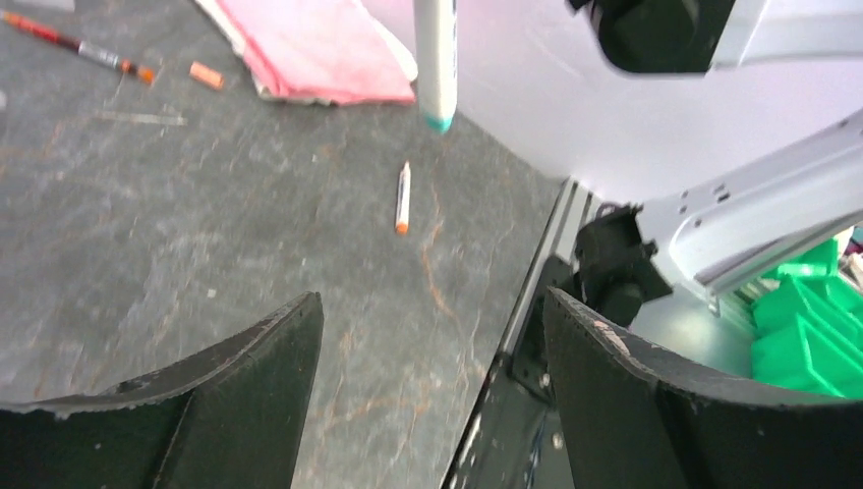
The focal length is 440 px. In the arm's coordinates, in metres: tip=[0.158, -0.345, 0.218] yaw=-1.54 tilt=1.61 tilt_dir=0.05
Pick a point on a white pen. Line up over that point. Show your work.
White pen: at (403, 204)
Spot straight below the gripper: (294, 465)
Gap right in the picture ≈ 0.059 m
Gap up in the picture ≈ 0.269 m
Picture right, in the arm's axes = (cos(yaw), sin(yaw)) = (cos(-1.54), sin(-1.54)) = (0.031, -1.000)
Picture up, in the arm's axes = (-sin(yaw), cos(yaw)) = (1.000, 0.031)
Move = gap right * picture right + gap up * picture up = 0.059 * (0.031, -1.000) + 0.269 * (1.000, 0.031) = (0.271, -0.051) m
Goal = tip + move = (0.158, -0.345) + (0.271, -0.051) = (0.429, -0.396) m
Length of the move = sqrt(0.271^2 + (-0.051)^2) = 0.276 m
Lined up already (within 0.02 m)? 0.276 >= 0.02, so no
